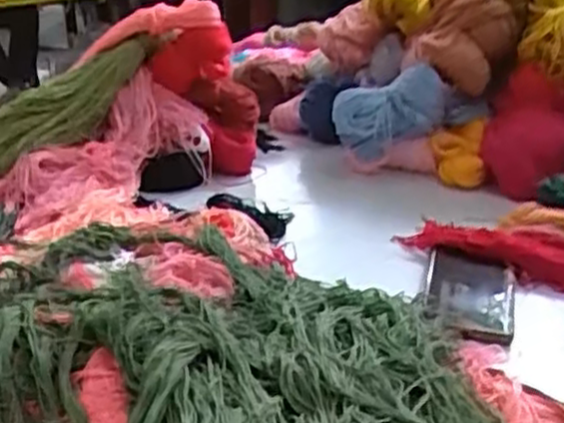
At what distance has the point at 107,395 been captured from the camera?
46.6cm

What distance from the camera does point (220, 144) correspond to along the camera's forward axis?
96.5cm

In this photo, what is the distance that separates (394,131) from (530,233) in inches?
9.84

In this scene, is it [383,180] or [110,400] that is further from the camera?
[383,180]

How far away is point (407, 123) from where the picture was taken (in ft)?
3.139

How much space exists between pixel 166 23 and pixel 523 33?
426mm

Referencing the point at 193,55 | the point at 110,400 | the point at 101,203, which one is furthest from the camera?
the point at 193,55

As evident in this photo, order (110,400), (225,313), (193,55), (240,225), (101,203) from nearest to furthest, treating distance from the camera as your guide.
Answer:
(110,400)
(225,313)
(240,225)
(101,203)
(193,55)

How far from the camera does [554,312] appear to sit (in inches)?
27.16

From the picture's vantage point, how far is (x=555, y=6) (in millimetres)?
944

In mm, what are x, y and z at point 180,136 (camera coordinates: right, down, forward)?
(-124, -92, 934)

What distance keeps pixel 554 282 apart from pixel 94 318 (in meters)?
0.436

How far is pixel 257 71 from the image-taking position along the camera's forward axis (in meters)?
1.181

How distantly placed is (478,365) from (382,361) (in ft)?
0.319

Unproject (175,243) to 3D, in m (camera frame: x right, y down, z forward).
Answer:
(-0.087, 0.026, 0.626)

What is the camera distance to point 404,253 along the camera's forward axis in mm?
793

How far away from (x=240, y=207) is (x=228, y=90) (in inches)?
9.40

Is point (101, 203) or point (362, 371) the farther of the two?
point (101, 203)

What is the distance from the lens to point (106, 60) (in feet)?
3.061

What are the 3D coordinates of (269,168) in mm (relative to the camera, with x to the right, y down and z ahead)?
(-18, -58, 1034)

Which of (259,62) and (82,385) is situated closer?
(82,385)

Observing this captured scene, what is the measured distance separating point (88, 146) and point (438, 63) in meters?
0.435

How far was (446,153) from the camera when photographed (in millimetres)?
980
